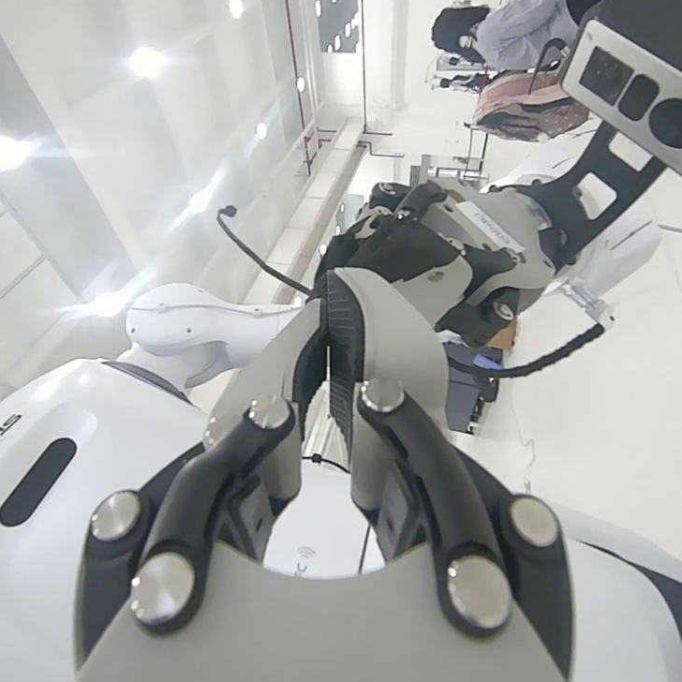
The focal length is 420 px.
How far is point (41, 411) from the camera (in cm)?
36.6
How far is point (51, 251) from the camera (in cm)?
394.8
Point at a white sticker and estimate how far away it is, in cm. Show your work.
Position in the image: (467, 210)
Opposite edges: (462, 202), (517, 252)
Span in the image = √((517 − 462)² + (252 − 202)²) = 74 px
Actual span ≈ 3.5 cm
Depth = focal length × actual span ÷ span in the image = 420 × 3.5 ÷ 74 = 19.9 cm
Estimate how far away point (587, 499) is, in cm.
210.2
